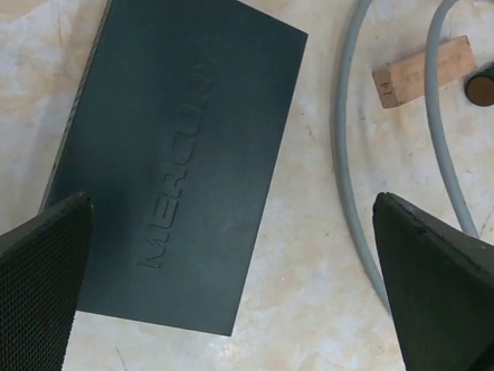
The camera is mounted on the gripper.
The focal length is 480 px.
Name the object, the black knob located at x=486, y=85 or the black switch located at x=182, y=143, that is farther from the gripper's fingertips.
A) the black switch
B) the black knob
B
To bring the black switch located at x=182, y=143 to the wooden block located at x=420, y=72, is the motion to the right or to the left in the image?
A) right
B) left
A
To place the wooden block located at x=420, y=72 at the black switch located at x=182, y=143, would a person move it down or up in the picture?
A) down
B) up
A
